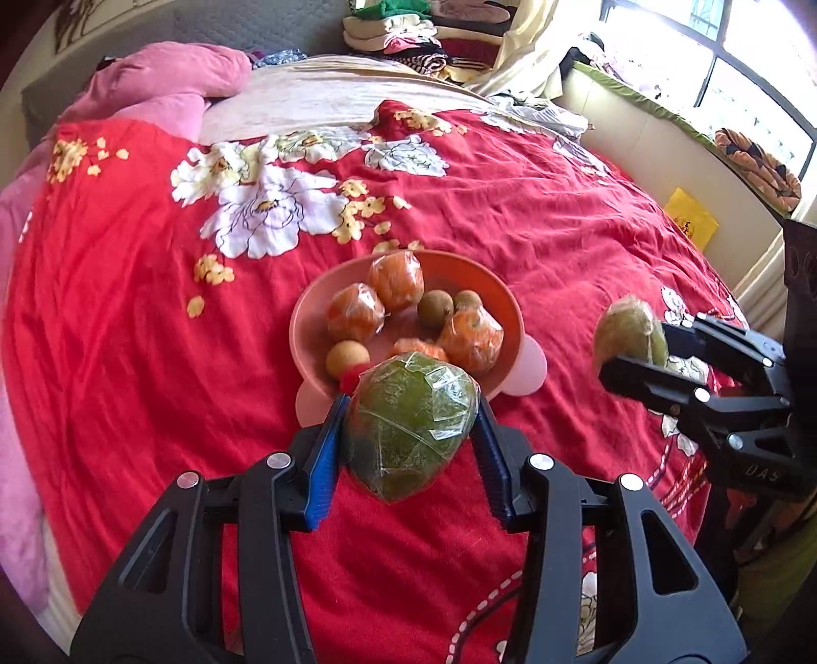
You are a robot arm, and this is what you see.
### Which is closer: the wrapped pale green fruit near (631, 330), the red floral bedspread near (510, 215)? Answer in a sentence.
The nearer one is the wrapped pale green fruit.

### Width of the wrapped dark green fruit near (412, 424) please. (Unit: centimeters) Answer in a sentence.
I'd estimate 3.8 cm.

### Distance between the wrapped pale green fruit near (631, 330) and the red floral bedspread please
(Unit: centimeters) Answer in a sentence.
The distance is about 22.4 cm.

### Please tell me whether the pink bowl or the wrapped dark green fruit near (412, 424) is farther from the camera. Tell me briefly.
Farther: the pink bowl

